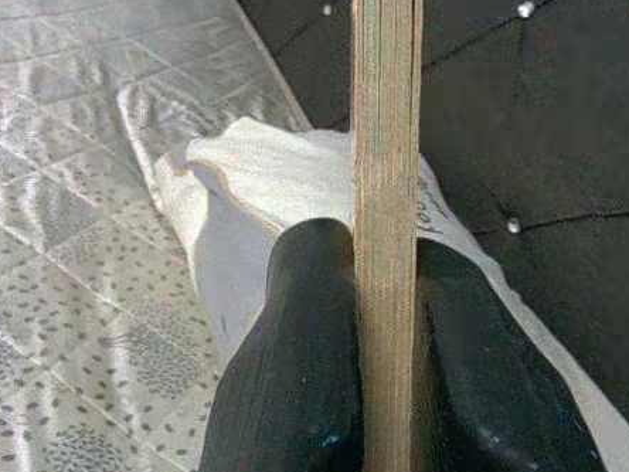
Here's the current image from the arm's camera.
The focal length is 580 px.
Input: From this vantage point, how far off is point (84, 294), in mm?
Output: Approximately 544 millimetres.
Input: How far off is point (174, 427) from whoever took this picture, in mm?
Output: Close to 482 millimetres.
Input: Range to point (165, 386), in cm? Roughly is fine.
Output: Somewhere near 51 centimetres.
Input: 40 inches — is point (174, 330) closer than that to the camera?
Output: yep
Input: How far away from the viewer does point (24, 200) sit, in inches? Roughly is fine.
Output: Approximately 23 inches.
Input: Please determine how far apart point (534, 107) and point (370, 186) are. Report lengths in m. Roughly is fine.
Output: About 0.59 metres, straight-line.
